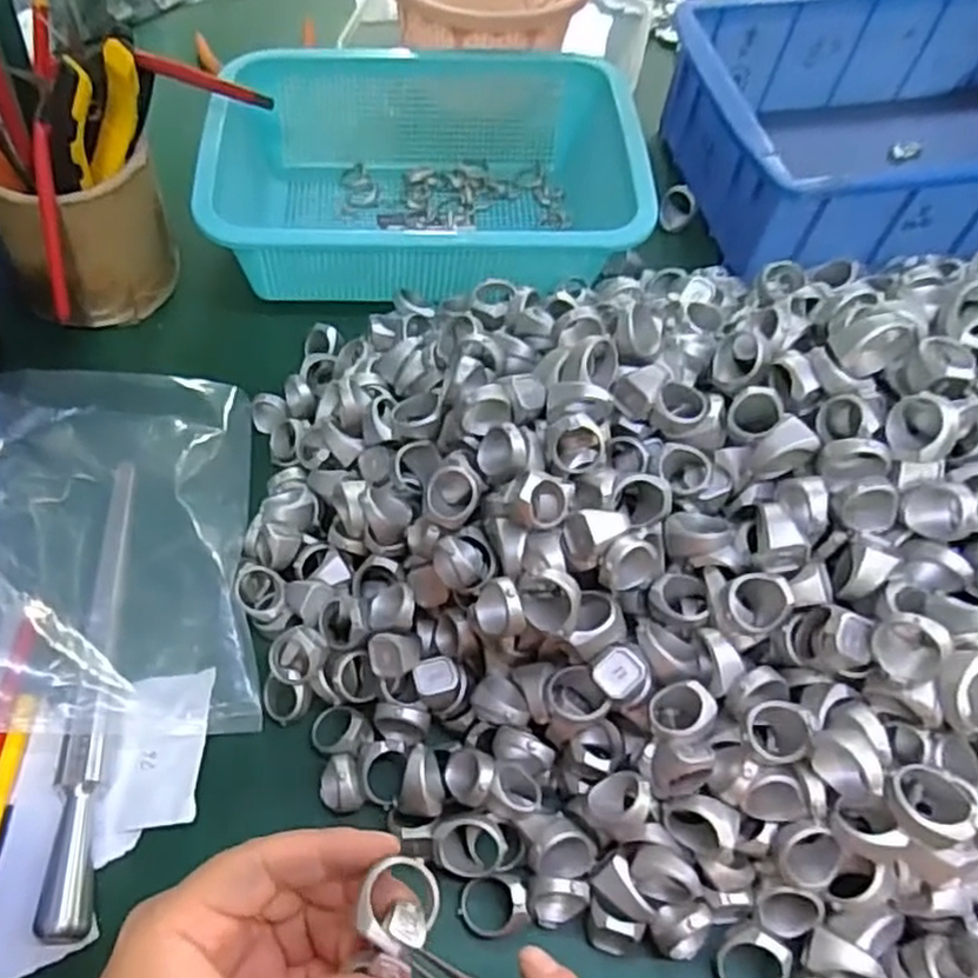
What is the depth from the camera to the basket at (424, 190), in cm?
51.8
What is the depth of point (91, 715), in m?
0.361
